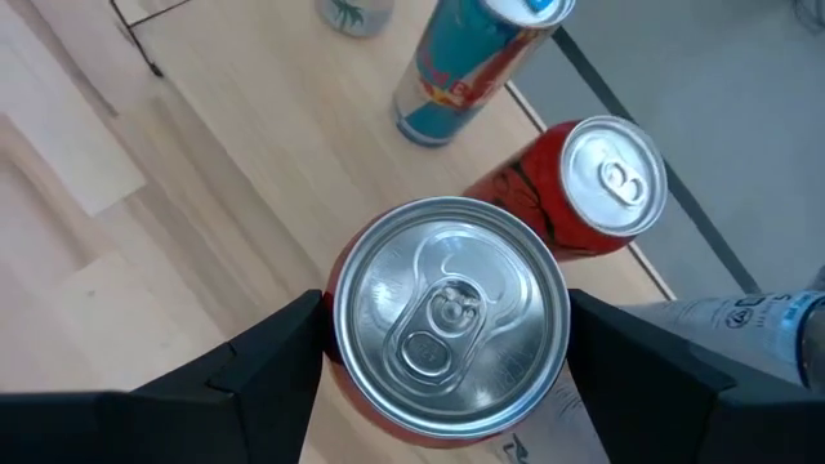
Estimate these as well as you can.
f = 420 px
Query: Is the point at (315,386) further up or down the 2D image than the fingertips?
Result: The point at (315,386) is further down in the 2D image.
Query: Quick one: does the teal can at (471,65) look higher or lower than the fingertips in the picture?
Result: In the picture, the teal can at (471,65) appears higher than the fingertips.
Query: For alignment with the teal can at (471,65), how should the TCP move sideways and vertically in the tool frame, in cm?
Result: That's 1.9 cm right and 6.2 cm up.
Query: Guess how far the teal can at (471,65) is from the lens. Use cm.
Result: 19.8 cm, roughly.
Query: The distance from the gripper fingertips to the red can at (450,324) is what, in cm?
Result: That's about 1.3 cm.
